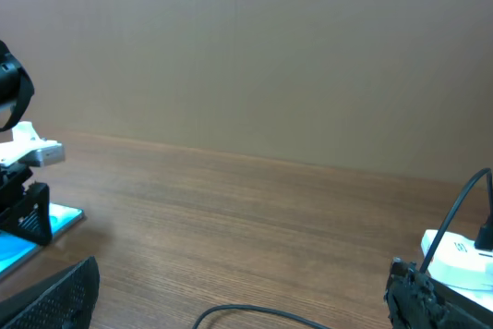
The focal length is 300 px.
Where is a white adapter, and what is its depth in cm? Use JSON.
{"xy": [471, 268], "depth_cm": 28.6}
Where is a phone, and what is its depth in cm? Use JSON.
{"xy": [1, 254], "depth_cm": 35.3}
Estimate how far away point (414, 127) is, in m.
0.539
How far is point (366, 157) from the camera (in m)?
0.585
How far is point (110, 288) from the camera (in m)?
0.318
